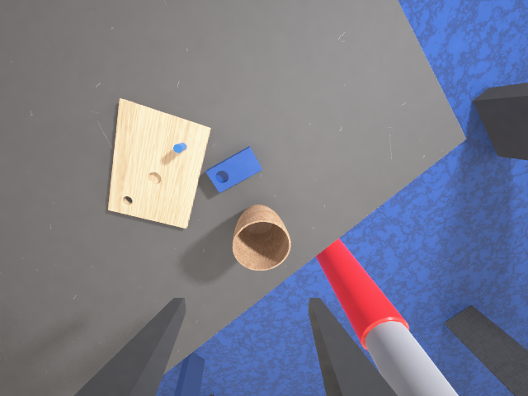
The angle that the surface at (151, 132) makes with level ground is 0°.
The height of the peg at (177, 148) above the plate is 2 cm.
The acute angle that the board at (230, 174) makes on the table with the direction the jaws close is 28°.
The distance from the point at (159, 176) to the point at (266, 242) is 16 cm.
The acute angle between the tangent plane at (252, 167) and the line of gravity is 90°.
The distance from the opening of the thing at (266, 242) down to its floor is 7 cm.
